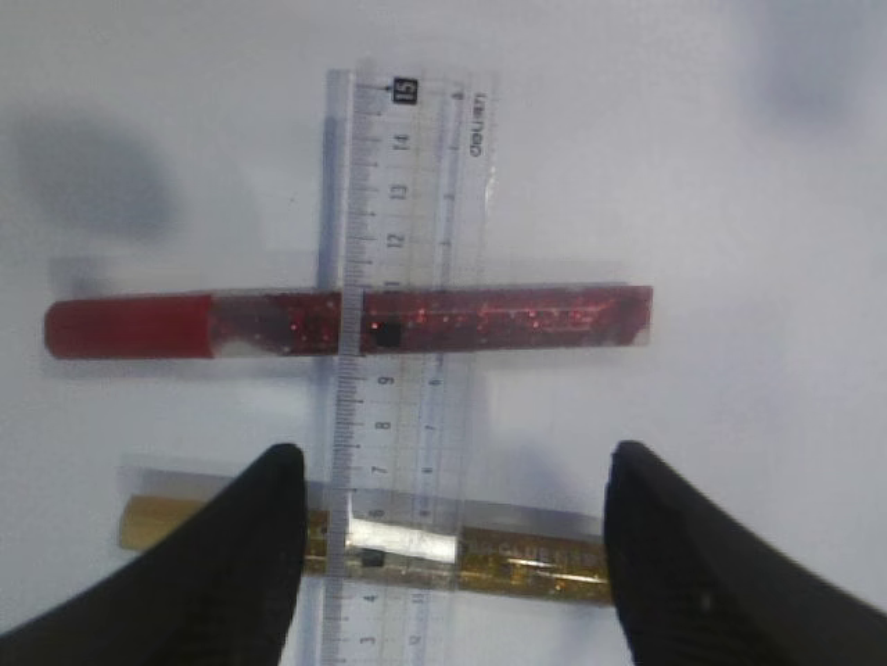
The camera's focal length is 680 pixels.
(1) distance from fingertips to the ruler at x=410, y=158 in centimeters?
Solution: 7.1 cm
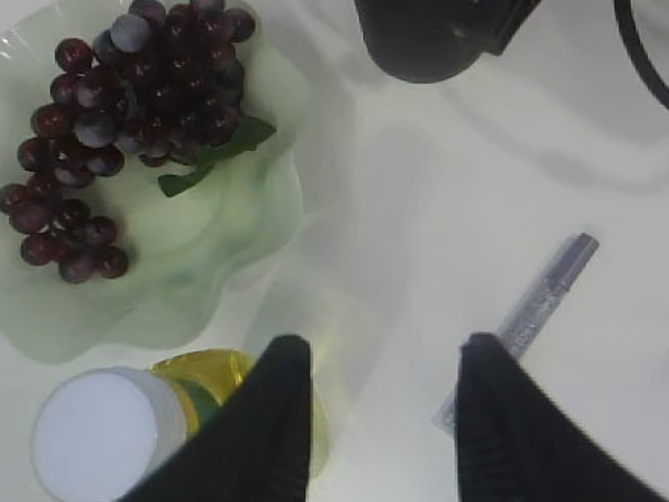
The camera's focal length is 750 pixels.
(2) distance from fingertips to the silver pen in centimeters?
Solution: 29.7 cm
